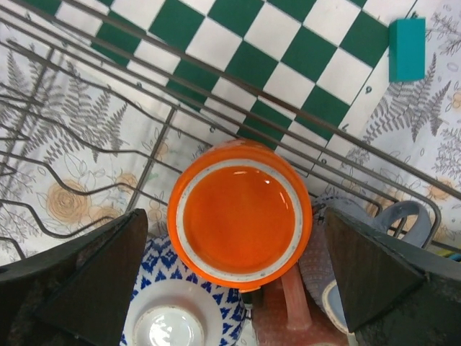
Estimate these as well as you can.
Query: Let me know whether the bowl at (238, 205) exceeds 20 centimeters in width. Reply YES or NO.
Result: NO
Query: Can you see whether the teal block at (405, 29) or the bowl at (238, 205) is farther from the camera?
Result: the teal block
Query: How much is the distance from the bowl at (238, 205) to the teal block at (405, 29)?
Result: about 21.3 centimeters
